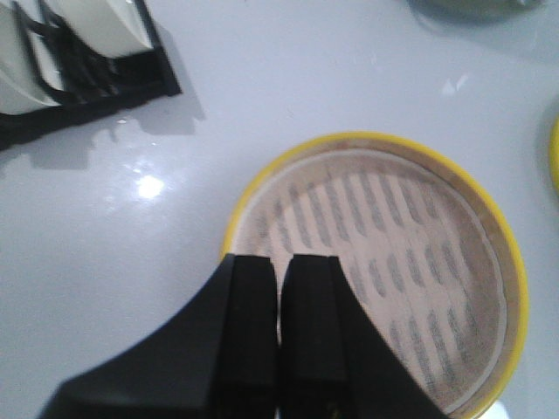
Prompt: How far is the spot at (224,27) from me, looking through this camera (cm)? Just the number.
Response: 53.2

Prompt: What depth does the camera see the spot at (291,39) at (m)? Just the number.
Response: 0.527

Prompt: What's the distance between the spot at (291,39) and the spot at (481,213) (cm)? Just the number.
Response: 31.6

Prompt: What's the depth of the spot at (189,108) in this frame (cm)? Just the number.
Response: 49.2

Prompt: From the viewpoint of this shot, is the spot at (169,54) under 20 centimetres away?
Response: No.

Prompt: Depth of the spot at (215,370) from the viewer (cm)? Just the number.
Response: 6.9

